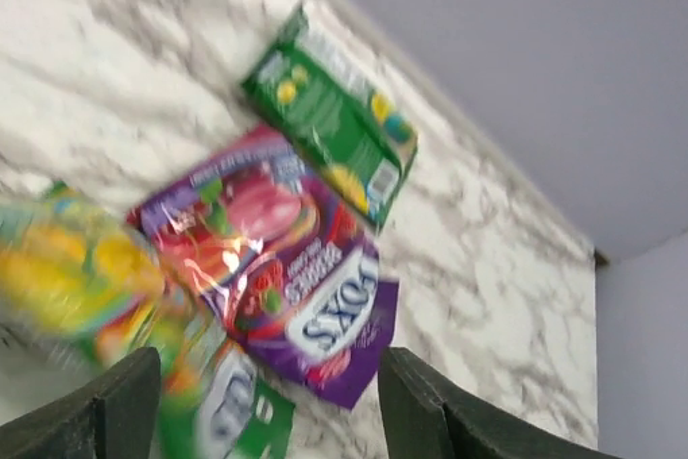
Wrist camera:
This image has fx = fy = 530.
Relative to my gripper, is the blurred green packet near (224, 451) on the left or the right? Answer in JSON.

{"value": "left"}

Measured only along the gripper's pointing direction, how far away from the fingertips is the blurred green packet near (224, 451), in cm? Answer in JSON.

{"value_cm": 1.2}

